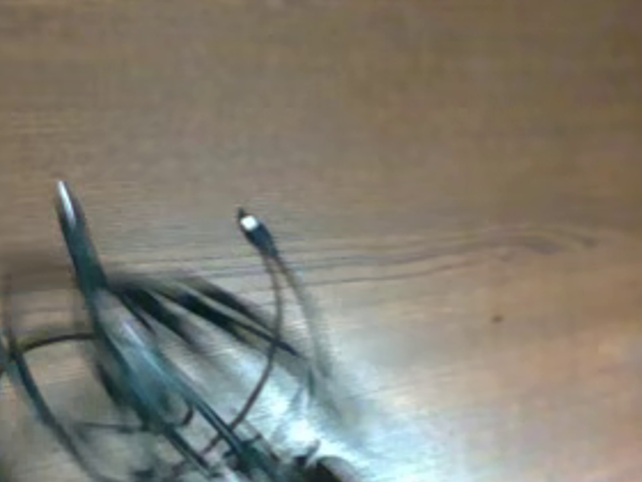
In this picture, how far from the camera is the spot at (186, 453)? Reply in plain English. -> In this image, the depth of the spot at (186, 453) is roughly 41.7 cm.
Check which of the spot at (271, 182) and the spot at (498, 283) is farther from the camera. Reply in plain English. -> As for the spot at (271, 182) and the spot at (498, 283), the farther away is the spot at (498, 283).
Give me the range from the camera to the spot at (400, 115). Reply in plain English. -> From the lens, the spot at (400, 115) is about 49.3 cm away.
What's the range from the camera to the spot at (640, 473)? Reply in plain English. -> The camera is separated from the spot at (640, 473) by 69.5 cm.
